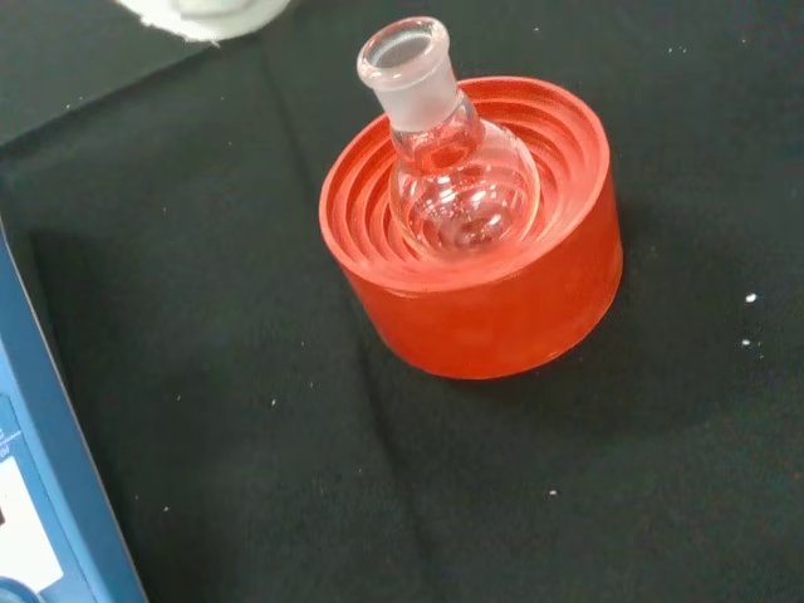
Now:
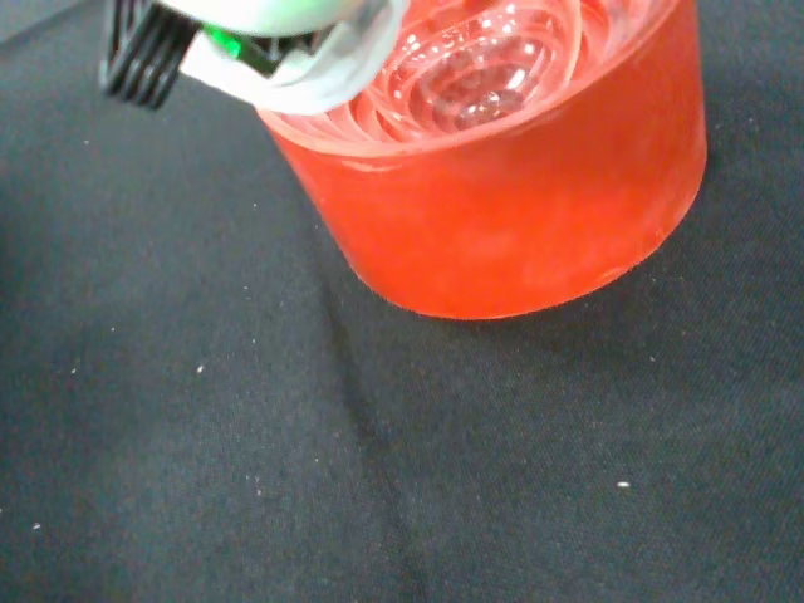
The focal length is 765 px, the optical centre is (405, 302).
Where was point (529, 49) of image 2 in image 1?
[504, 204]
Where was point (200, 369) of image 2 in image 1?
[273, 402]
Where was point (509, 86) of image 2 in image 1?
[490, 222]
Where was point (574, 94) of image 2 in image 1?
[528, 264]
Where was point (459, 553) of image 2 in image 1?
[452, 533]
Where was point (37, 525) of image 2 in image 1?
[166, 508]
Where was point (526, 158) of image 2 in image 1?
[501, 295]
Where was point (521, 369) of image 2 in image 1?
[494, 416]
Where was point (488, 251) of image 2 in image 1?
[475, 342]
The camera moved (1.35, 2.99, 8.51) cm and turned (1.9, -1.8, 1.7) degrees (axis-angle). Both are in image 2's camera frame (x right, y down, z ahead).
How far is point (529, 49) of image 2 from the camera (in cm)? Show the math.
Same point in image 1: (504, 204)
Lens distortion: small
Corrected for the turn = (504, 204) rotated by (-1.9, 1.8, -1.7) degrees = (526, 226)
Disparity in y = 226 - 49 = 177 px
Pixels from centre = 226 - 302 = -76 px
Depth = (focal length * move down - pixels from centre * move ahead) / disparity = (765 * 2.99 - (-76) * 8.51) / 177 = (2287.35 - (-646.76)) / 177 = 2934.11 / 177 = 16.6 cm
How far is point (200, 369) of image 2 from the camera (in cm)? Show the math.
Same point in image 1: (273, 402)
Lens distortion: small
Corrected for the turn = (273, 402) rotated by (-1.9, 1.8, -1.7) degrees = (300, 431)
Disparity in x = 300 - 200 = 100 px
Pixels from centre = 300 - 405 = -105 px
Depth = (focal length * move right - pixels from centre * move ahead) / disparity = (765 * 1.35 - (-105) * 8.51) / 100 = (1032.75 - (-893.55)) / 100 = 1926.3 / 100 = 19.3 cm
